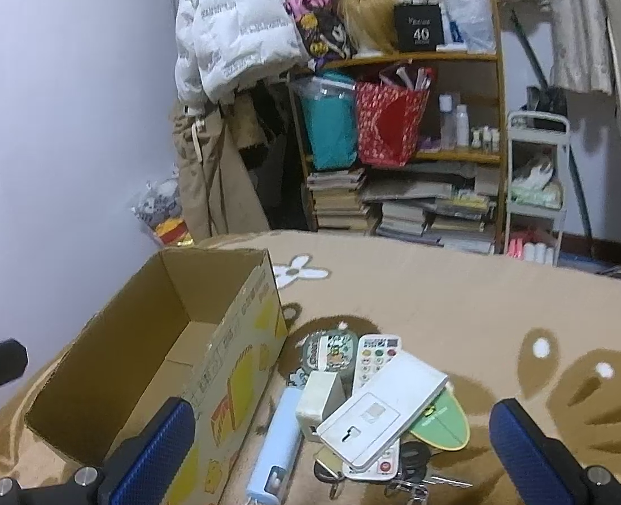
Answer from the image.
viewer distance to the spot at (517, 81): 96.4 centimeters.
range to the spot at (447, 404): 25.7 centimeters.
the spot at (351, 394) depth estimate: 27.6 centimeters.
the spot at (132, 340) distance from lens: 32.6 centimeters.
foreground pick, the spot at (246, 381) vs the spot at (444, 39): The spot at (246, 381).
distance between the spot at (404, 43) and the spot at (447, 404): 100.6 centimeters.
